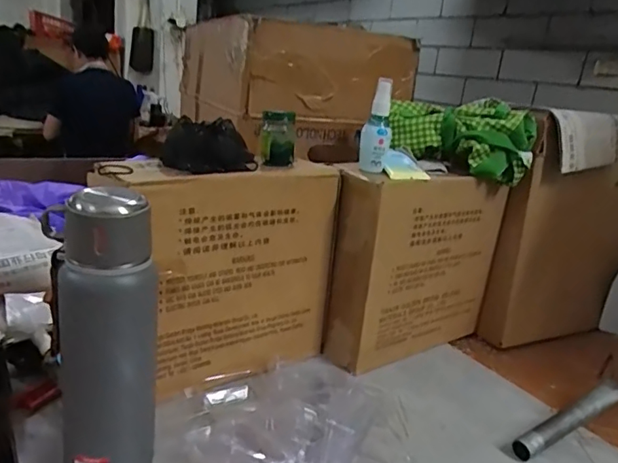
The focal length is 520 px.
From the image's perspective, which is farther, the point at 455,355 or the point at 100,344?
the point at 455,355

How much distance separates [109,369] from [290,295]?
257 millimetres

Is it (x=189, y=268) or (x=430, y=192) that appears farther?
(x=430, y=192)

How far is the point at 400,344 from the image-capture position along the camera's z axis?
29.87 inches

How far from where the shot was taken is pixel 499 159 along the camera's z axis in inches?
28.58

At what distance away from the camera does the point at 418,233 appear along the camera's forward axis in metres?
0.704

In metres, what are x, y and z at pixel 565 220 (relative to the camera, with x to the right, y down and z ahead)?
(0.419, -0.019, 0.842)

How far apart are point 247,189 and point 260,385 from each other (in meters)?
0.259

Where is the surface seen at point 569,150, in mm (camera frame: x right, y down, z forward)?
(383, -119, 758)

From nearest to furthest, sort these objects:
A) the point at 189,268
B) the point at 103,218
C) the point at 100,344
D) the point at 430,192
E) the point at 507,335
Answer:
1. the point at 103,218
2. the point at 100,344
3. the point at 189,268
4. the point at 430,192
5. the point at 507,335

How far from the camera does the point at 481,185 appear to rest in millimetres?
755

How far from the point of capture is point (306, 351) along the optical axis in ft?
2.394

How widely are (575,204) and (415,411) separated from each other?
1.474ft

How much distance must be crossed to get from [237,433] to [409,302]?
31.0 cm

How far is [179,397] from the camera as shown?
2.043 feet

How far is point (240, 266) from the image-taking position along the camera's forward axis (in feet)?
2.063

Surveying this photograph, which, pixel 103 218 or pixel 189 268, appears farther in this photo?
pixel 189 268

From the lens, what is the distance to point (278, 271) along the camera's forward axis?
667 mm

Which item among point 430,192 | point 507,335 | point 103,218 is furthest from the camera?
point 507,335

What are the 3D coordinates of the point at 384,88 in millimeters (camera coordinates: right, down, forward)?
(98, -185, 667)

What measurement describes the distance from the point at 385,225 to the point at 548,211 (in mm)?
331

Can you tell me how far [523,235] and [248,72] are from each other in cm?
50.0

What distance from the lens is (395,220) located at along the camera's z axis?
659 millimetres
